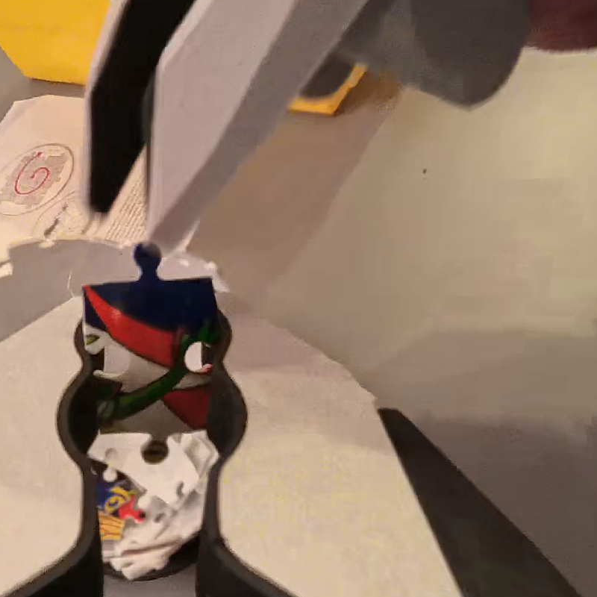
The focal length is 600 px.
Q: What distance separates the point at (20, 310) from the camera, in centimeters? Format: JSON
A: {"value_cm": 22.0}
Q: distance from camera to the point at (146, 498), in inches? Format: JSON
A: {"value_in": 8.7}
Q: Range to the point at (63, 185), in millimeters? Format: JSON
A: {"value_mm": 369}
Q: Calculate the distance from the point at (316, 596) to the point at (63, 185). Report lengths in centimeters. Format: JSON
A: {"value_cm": 35.6}
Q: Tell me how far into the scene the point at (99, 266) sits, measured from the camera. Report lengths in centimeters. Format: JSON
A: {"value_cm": 22.4}
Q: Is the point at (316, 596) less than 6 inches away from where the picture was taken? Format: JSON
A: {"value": true}
